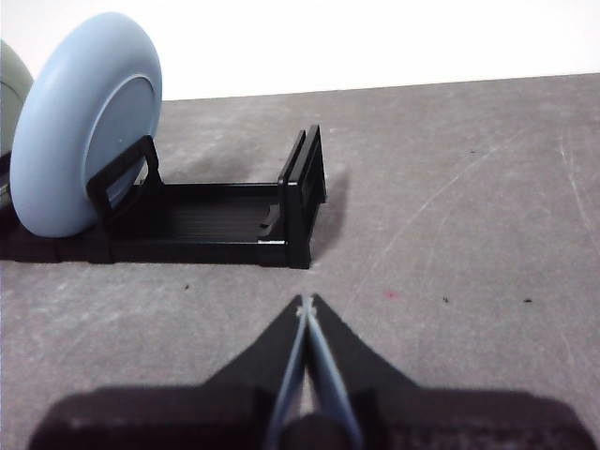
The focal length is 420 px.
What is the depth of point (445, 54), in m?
0.70
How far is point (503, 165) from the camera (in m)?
0.45
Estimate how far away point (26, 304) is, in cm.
33.8
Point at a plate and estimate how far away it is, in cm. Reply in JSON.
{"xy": [95, 97], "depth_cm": 30.0}
